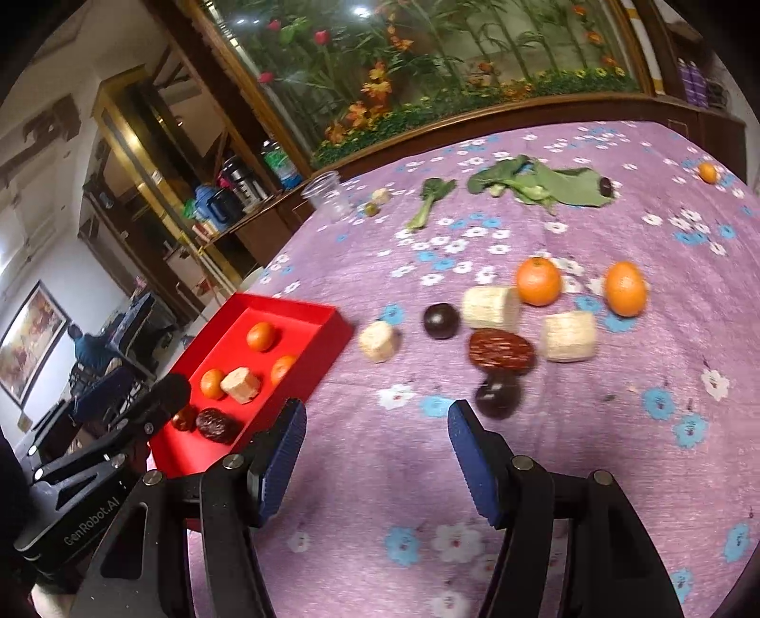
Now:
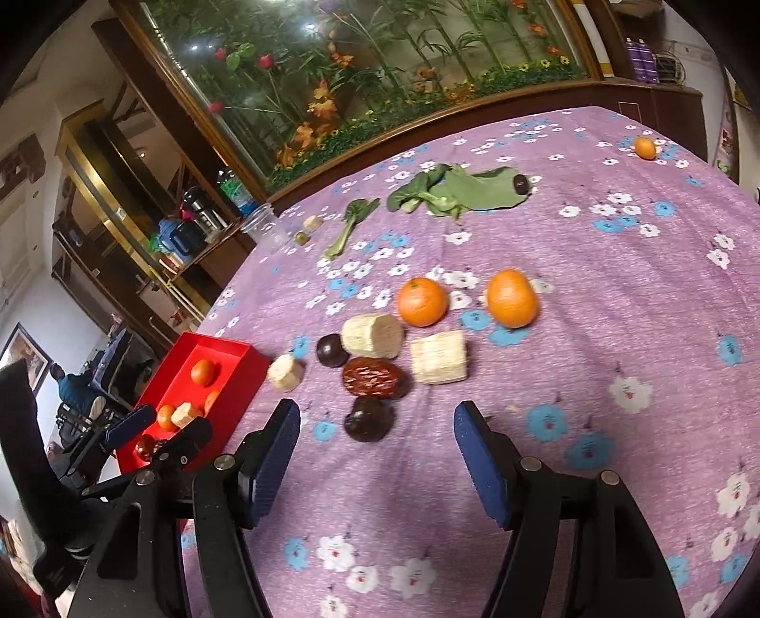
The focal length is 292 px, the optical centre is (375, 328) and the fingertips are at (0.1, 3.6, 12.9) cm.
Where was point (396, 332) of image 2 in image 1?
[515, 307]
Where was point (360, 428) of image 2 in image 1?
[500, 401]
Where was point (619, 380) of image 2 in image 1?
[706, 371]
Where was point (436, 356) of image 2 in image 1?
[572, 332]
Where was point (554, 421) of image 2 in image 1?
[663, 402]
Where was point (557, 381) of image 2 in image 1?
[664, 367]
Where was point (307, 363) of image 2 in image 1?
[403, 333]
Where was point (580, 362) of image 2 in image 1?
[680, 352]
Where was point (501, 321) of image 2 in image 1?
[616, 308]
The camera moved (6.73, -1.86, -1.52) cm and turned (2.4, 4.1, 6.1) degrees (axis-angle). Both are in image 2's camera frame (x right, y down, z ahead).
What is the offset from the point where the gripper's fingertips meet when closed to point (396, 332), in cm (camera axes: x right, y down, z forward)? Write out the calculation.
In image 1: (515, 307)
Lens distortion: too large to triangulate
Depth ≈ 20.6 cm
Right of the camera = (x - centre x) × depth / focal length = (396 - 375) × 20.6 / 292 = 1.5 cm
Down from the camera = (y - centre y) × depth / focal length = (332 - 328) × 20.6 / 292 = 0.3 cm
From the fingertips = (right, down, depth) - fingertips = (1.5, 0.3, 20.6) - (0.1, 3.6, 12.9) = (1.4, -3.3, 7.7) cm
Would the fingertips close on that exact spot? no
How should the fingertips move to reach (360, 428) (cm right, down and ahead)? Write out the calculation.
In image 1: (500, 401)
Lens distortion: too large to triangulate
Depth ≈ 16.0 cm
Right of the camera ≈ -0.9 cm
Down from the camera ≈ 5.7 cm
From the fingertips = (right, down, depth) - fingertips = (-0.9, 5.7, 16.0) - (0.1, 3.6, 12.9) = (-1.0, 2.1, 3.1) cm
Would the fingertips close on that exact spot? no
